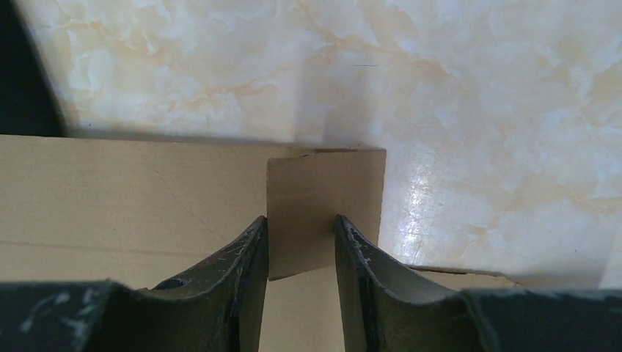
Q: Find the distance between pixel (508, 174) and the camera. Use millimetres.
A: 147 mm.
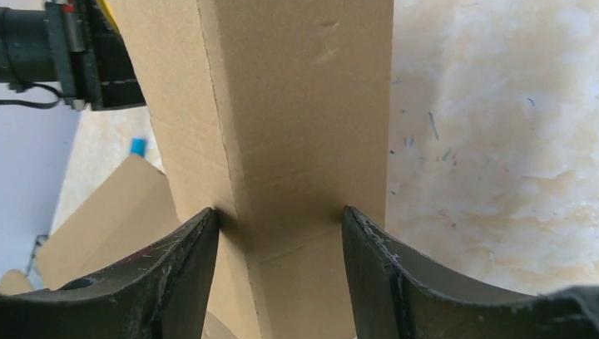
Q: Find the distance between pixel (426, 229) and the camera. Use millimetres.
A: 277 mm.
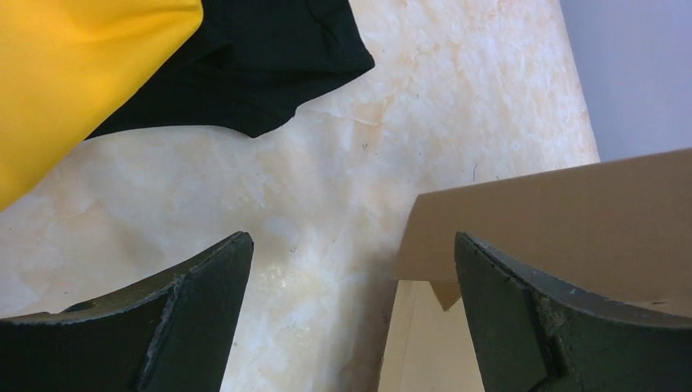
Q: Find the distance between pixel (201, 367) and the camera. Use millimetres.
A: 101 mm.
